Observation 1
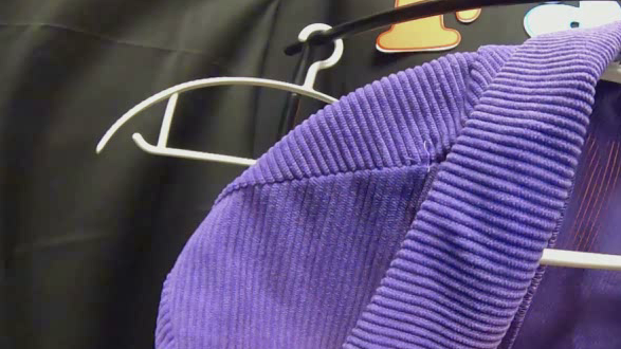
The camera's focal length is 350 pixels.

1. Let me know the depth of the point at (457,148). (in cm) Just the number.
8.9
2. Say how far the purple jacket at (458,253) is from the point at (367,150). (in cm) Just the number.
4.7
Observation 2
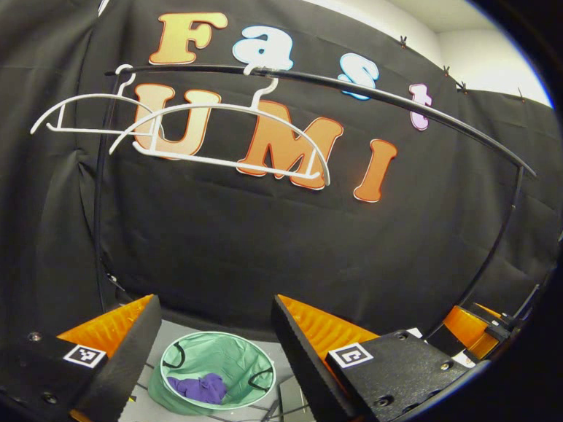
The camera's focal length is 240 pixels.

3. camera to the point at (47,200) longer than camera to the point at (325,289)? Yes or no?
No
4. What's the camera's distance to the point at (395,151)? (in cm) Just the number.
82.8
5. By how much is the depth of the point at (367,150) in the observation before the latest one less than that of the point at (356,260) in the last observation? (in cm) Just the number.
93.8
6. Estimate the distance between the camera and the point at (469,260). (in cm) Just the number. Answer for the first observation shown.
8.0
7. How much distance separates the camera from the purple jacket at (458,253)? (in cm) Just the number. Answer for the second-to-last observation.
8.2
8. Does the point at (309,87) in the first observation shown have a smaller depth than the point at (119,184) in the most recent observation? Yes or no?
Yes
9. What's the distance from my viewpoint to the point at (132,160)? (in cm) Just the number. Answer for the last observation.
70.5
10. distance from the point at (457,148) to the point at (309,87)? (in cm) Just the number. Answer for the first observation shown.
28.7
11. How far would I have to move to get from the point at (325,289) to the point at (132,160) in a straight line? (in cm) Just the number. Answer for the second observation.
112.6
